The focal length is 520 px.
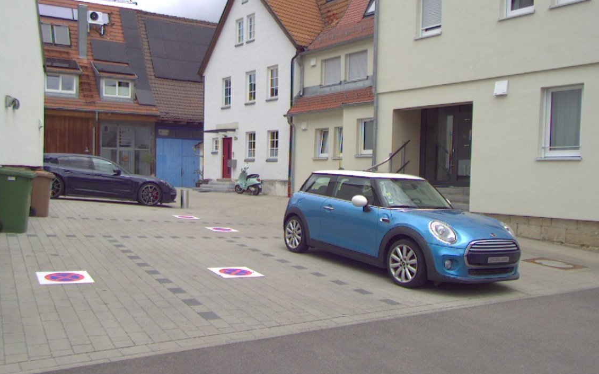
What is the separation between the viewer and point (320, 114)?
66.3ft

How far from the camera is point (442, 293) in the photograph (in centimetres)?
653

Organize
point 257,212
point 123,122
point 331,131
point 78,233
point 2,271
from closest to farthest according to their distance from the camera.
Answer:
point 2,271, point 78,233, point 257,212, point 331,131, point 123,122

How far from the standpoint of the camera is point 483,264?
22.5 feet

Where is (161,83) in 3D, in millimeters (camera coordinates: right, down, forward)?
(-9139, -6590, 33827)

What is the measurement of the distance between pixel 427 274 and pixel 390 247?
0.63 metres

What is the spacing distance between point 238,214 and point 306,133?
7.17 meters

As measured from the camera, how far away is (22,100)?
11.4m

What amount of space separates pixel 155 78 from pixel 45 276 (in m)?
29.9

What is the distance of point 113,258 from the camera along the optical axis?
22.5ft

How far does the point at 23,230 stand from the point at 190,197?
11.1 metres

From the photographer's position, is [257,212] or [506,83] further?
[257,212]

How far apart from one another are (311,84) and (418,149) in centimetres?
683

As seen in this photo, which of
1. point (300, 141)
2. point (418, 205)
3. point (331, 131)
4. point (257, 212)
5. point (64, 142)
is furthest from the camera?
point (64, 142)

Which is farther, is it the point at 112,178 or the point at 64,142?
the point at 64,142

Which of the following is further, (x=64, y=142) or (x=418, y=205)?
(x=64, y=142)

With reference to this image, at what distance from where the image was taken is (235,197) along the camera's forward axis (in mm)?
19519

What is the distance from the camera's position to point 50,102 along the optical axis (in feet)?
90.6

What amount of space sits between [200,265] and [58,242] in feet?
7.57

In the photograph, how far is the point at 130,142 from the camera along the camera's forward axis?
31.4 metres

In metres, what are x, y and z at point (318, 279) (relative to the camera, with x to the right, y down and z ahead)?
(0.22, 1.12, 6.66)

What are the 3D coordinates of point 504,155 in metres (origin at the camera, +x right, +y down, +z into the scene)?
(4.52, -0.68, 12.38)

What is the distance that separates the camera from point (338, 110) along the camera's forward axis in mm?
19539
